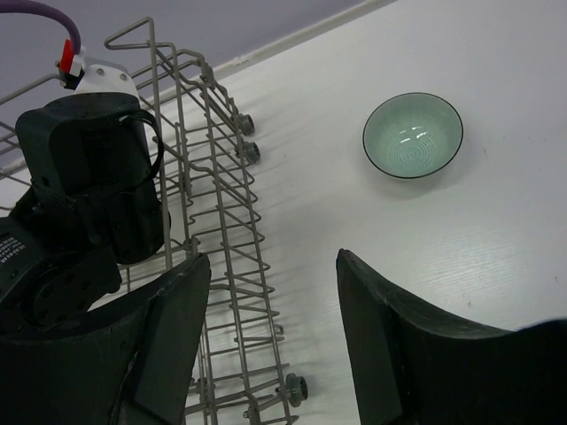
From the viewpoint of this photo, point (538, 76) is 0.434 metres away.
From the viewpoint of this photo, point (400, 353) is 0.069 metres away.
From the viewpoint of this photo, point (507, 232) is 0.395 metres away.
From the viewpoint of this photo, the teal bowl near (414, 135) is 0.454 metres away.
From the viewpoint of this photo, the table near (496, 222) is 0.401 metres away.
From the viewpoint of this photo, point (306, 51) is 0.565 metres away.
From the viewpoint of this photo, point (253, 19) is 0.557 metres away.
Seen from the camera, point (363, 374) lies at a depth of 0.102 metres.
